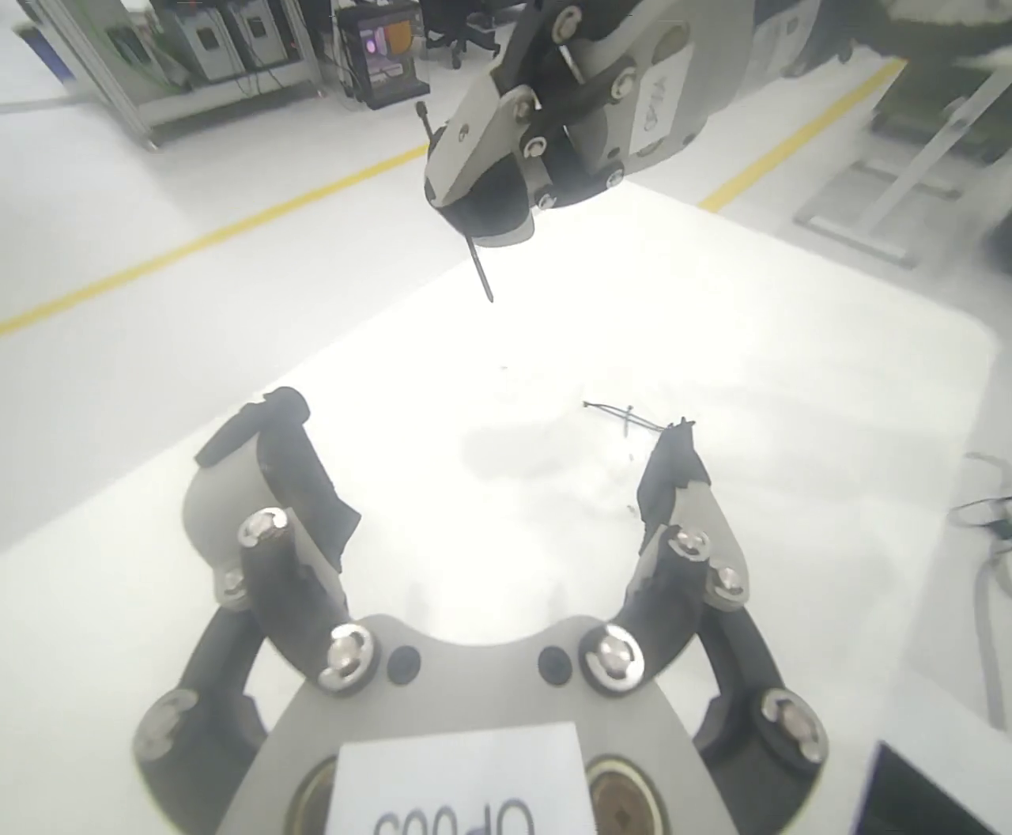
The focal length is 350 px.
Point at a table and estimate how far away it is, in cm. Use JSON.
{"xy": [791, 356], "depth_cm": 42.4}
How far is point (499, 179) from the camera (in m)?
0.145
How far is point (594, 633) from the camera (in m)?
0.063
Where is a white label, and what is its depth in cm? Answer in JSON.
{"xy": [460, 780], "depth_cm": 4.7}
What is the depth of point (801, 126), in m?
2.234
